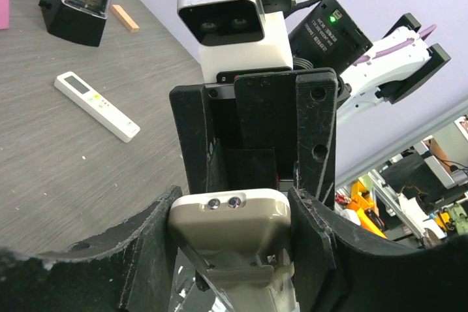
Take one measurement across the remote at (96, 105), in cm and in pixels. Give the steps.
True size ≈ 3.8 cm
Endpoints: (90, 114), (103, 97)
Apparent size = √((103 − 90)² + (114 − 97)²) = 21 px
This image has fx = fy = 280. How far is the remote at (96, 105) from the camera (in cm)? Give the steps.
Distance from the camera = focal length × true size / apparent size = 280 × 3.8 / 21 = 50.7 cm
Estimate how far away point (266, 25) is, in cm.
16.5
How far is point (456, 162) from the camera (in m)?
0.871
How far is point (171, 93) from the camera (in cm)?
17.2
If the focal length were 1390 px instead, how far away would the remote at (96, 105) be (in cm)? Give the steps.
Distance from the camera = focal length × true size / apparent size = 1390 × 3.8 / 21 = 251.5 cm
